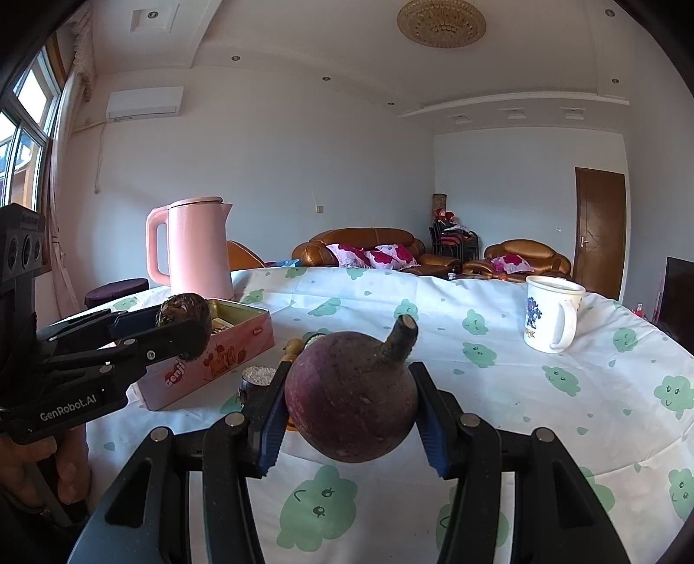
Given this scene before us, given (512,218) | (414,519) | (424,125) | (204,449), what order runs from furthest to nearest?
(424,125), (512,218), (414,519), (204,449)

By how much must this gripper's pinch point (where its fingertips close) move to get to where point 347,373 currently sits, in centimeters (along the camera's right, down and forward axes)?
(-0.2, -1.3, -4.7)

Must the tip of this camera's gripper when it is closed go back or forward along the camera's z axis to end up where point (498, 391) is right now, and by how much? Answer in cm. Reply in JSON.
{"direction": "forward", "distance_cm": 10.3}

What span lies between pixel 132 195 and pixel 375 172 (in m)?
3.098

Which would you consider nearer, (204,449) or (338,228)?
(204,449)

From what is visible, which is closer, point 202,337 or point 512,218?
point 202,337

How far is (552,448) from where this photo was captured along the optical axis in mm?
53

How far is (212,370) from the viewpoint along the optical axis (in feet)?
0.847

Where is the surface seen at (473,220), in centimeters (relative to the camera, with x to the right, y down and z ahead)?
(208.8, -132.6, 403.9)

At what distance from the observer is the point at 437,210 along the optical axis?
4274 mm

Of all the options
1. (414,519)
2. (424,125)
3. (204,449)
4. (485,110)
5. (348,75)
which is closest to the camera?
(204,449)

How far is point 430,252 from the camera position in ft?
14.226

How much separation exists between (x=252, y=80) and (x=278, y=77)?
342 millimetres

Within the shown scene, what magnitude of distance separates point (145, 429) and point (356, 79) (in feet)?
12.248

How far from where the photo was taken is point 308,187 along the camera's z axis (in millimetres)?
2902

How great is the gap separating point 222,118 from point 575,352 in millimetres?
3088

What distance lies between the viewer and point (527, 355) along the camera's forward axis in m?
0.296

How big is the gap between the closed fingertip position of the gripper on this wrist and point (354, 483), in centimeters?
8.5

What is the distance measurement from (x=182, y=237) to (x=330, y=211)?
289.1 centimetres

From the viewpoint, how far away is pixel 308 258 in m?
2.688

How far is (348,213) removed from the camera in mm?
3341

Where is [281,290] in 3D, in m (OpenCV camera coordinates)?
(-0.144, -0.019, 0.547)

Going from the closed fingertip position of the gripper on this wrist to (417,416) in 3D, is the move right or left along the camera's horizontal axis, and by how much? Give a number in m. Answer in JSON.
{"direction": "right", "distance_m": 0.024}

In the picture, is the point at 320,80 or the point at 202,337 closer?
the point at 202,337

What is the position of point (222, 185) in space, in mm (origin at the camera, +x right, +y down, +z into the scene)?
(-1269, -1126, 2256)

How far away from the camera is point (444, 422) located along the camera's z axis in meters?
0.075

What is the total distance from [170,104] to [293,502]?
2.889 m
